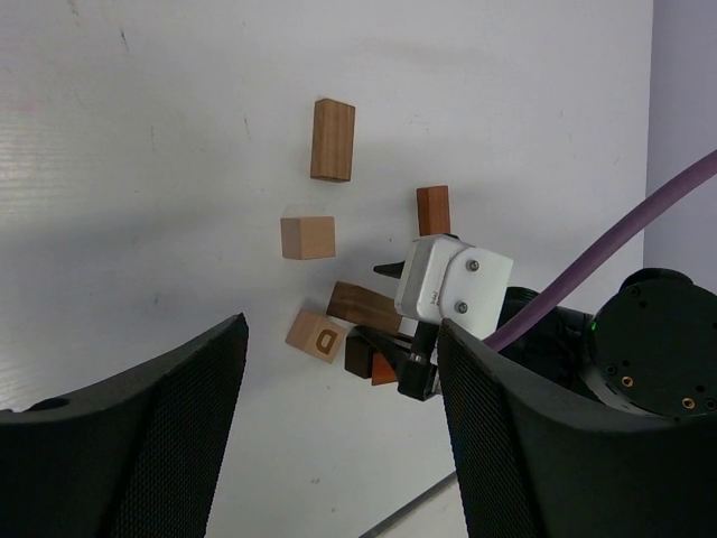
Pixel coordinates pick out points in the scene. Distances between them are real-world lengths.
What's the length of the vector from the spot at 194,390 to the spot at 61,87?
0.228 m
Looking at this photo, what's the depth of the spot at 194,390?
0.105 m
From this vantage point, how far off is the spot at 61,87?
0.242 m
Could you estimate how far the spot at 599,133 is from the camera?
0.633 m
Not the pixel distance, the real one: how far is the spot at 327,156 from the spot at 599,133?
0.492 m
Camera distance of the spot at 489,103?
0.472 m
